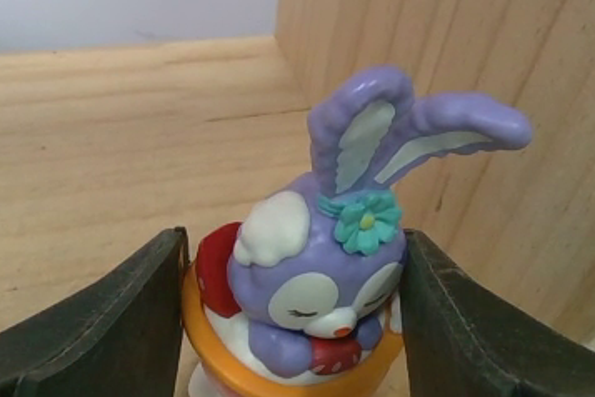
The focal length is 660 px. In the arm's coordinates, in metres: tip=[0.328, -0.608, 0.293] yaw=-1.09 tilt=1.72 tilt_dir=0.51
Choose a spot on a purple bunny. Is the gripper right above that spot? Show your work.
Purple bunny: pixel (315, 264)
Spot straight below the gripper: (274, 367)
Error right in the image ≈ 0.003 m
Error up in the image ≈ -0.023 m (measured in the arm's xy plane; from this camera angle, the point appears above the landing spot)
Image right, in the arm's axes = (cos(yaw), sin(yaw)) = (cos(-1.09), sin(-1.09)) = (0.462, -0.887)
Image up, in the arm's axes = (-sin(yaw), cos(yaw)) = (0.887, 0.462)
Move = error right * image right + error up * image up = 0.003 * (0.462, -0.887) + (-0.023) * (0.887, 0.462) = (-0.019, -0.013) m
New position = tip + move = (0.328, -0.608) + (-0.019, -0.013) = (0.309, -0.621) m
Distance to move = sqrt((-0.019)^2 + (-0.013)^2) = 0.023 m
Lined up (within 0.02 m)? 0.023 >= 0.02, so no
